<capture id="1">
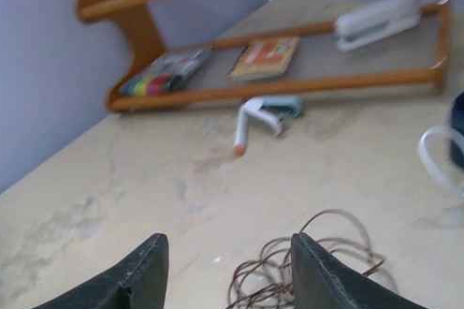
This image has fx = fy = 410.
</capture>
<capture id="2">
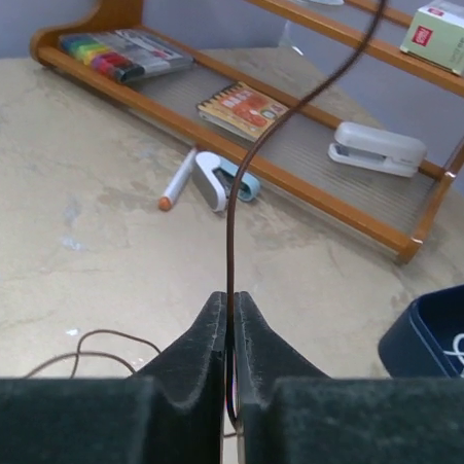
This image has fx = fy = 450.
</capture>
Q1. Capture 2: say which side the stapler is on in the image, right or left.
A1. right

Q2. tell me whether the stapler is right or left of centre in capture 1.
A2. right

